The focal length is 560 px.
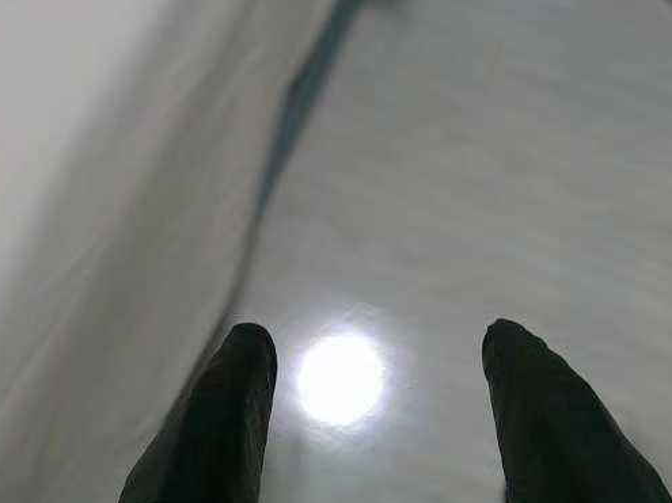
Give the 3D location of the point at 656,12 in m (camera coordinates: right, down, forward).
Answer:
(0.495, -0.369, 0.870)

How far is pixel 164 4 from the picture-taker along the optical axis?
27.9 centimetres

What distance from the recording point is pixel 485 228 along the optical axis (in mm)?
789

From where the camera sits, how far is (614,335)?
0.775 metres

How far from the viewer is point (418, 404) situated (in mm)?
688

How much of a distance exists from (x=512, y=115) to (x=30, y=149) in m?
0.711

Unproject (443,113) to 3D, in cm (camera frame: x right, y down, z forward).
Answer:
(15.7, -20.2, 82.0)

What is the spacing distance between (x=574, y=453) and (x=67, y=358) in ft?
0.898

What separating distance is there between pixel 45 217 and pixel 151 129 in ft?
0.237

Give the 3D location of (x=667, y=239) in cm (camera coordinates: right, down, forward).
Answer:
(47.9, -1.7, 79.9)

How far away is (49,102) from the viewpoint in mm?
258

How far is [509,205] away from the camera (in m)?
0.796

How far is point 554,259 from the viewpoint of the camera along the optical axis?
0.786 meters

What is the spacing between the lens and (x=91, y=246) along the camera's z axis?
274mm

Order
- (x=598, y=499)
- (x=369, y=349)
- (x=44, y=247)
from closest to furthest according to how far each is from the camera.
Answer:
(x=598, y=499)
(x=44, y=247)
(x=369, y=349)

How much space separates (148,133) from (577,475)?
0.894 ft

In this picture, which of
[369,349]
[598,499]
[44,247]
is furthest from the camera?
[369,349]

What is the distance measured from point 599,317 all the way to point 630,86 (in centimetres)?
35.5

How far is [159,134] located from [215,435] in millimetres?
257

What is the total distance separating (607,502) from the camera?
0.061 m

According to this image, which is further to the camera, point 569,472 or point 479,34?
point 479,34

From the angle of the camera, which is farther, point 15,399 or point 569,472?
point 15,399

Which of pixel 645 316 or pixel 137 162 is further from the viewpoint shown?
pixel 645 316
